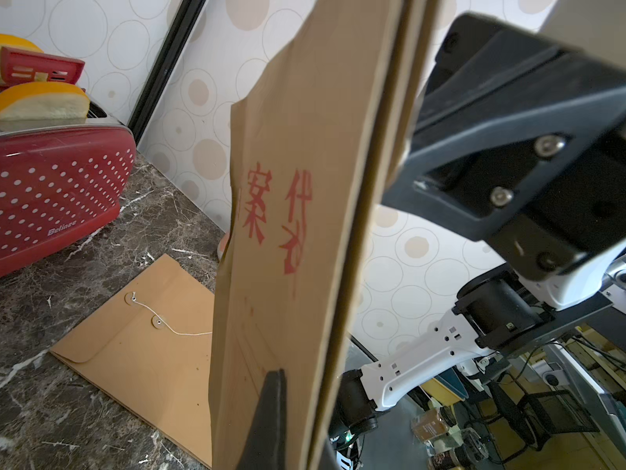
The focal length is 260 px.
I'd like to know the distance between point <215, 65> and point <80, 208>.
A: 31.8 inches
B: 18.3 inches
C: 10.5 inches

B

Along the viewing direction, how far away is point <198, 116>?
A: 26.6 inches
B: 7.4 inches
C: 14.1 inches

A

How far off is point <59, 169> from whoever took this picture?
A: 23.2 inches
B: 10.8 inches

B

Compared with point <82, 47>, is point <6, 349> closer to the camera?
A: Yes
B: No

A

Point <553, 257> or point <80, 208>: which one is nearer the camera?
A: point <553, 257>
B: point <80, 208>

A

